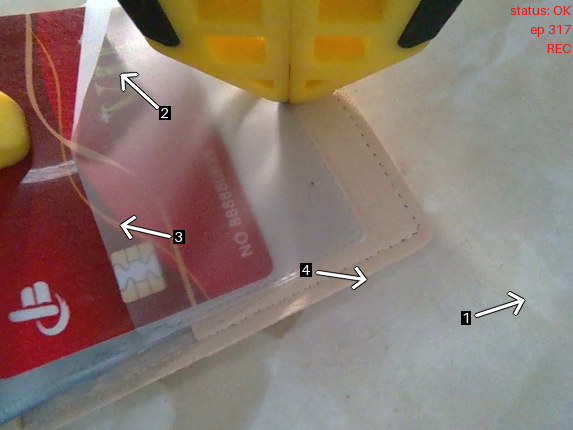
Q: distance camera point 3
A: 8.1 cm.
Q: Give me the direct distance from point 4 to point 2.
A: 8.3 cm.
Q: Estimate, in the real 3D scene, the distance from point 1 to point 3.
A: 9.2 cm.
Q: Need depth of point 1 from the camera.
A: 7.7 cm.
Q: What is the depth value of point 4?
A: 8.1 cm.
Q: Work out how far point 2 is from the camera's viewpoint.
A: 9.4 cm.
